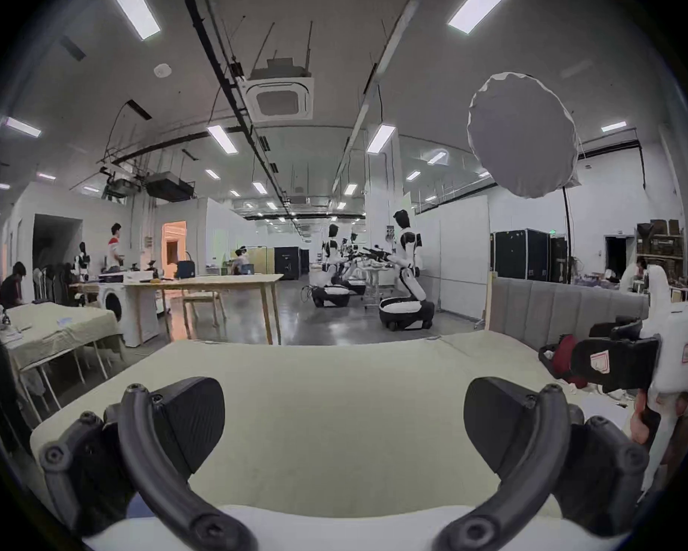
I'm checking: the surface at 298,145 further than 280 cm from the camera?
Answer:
yes
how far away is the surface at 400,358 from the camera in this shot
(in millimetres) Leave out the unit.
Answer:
930
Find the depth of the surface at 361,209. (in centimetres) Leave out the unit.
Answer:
863.7
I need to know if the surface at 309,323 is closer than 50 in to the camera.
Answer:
no
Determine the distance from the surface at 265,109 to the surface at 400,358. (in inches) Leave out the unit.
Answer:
141.8
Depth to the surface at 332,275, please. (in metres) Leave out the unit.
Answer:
3.981
